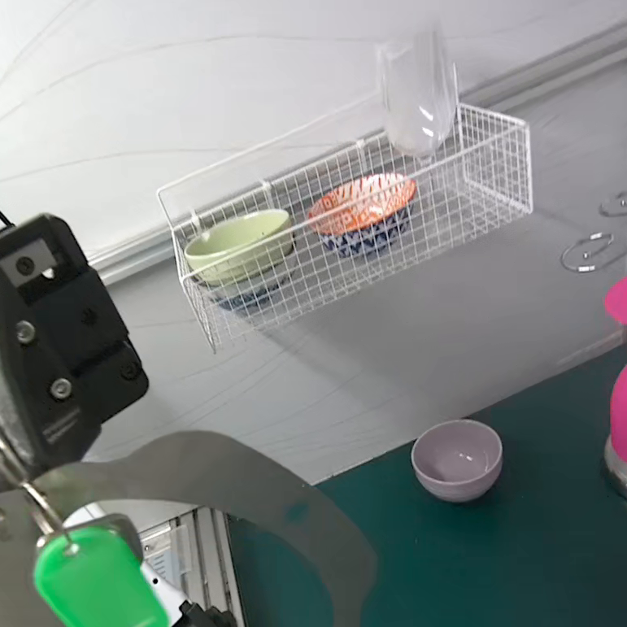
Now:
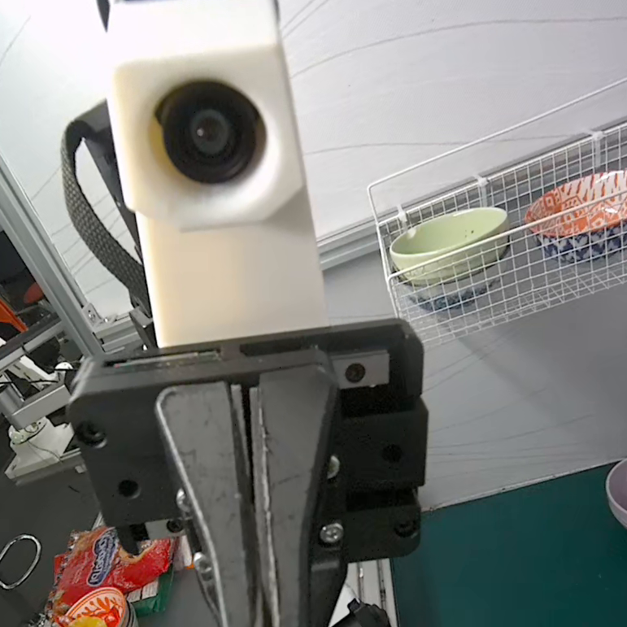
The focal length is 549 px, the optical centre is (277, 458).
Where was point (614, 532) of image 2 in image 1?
[423, 498]
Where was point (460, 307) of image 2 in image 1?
[257, 304]
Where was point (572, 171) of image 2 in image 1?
[345, 176]
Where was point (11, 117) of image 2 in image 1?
out of view
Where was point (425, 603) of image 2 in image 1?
[267, 596]
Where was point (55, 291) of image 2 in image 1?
out of view
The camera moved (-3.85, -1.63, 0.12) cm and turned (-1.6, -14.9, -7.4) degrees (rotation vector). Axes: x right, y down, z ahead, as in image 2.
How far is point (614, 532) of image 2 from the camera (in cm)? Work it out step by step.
In image 1: (423, 498)
Lens distortion: small
Without the rotation = (423, 498) rotated by (1.6, 14.9, 7.4) degrees = (584, 517)
Shift in x = 584 - 614 = -30 px
Pixels from centre = 584 - 277 = 307 px
Depth = (focal length * move right - pixels from centre * move ahead) / shift = (549 * (-3.85) - 307 * 0.12) / (-30) = (-2113.65 - 36.84) / (-30) = -2150.49 / (-30) = 71.7 cm
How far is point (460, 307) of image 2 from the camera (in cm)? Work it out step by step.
In image 1: (257, 304)
Lens distortion: small, but non-square pixels can throw off triangulation
Depth ≈ 60.0 cm
